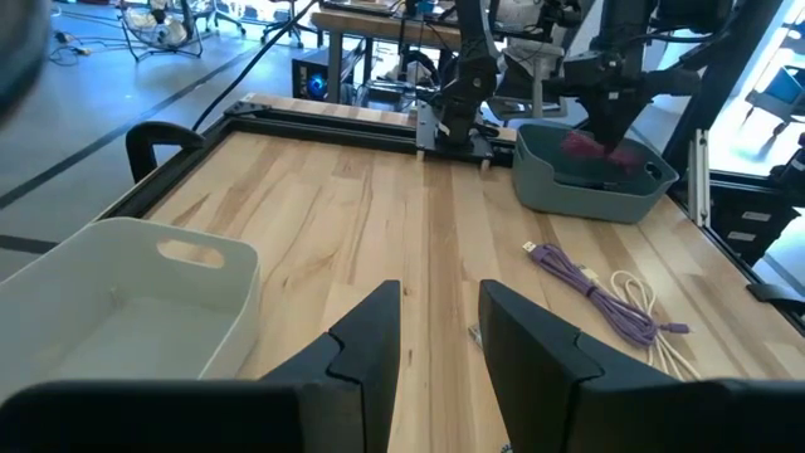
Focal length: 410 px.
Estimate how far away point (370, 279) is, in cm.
42.0
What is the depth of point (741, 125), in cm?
359.9
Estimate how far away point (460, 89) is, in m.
0.610
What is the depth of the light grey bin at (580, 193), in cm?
52.9
